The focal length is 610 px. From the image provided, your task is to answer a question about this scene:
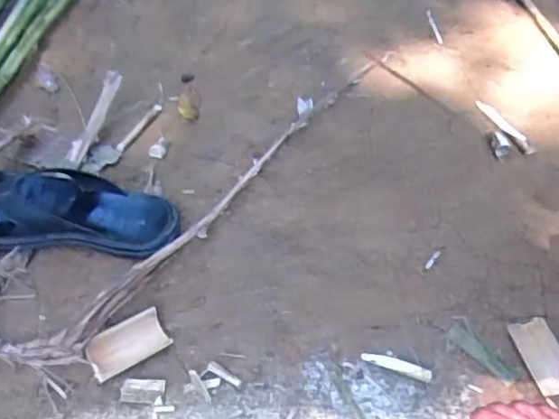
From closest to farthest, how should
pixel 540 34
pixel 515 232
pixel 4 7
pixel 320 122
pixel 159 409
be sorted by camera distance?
pixel 159 409 < pixel 515 232 < pixel 320 122 < pixel 4 7 < pixel 540 34

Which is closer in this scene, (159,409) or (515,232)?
(159,409)

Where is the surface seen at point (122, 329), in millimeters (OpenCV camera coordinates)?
(-160, 122, 614)

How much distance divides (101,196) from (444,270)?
0.419 metres

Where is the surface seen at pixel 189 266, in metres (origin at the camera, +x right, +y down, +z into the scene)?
(-0.105, 0.067, 0.702)

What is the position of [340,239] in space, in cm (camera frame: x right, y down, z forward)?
(7.5, 3.7, 75.7)

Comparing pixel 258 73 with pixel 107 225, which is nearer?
pixel 107 225

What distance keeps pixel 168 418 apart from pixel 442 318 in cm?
31.7

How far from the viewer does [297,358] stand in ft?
2.078

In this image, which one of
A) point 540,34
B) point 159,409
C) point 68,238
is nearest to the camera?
point 159,409

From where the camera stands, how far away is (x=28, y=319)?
631mm

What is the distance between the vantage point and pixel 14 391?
0.585 meters

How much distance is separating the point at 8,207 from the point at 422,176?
1.780 feet

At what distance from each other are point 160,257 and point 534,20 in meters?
0.934

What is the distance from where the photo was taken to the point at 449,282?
0.724 m

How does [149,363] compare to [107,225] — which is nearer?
[149,363]

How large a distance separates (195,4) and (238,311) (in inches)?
28.77

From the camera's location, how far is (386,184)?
0.850 meters

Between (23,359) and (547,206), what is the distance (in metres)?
0.682

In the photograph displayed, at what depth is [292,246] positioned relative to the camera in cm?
74.8

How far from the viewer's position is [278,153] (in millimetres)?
850

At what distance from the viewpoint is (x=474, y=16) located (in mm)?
1204

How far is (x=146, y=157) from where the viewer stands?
32.66 inches
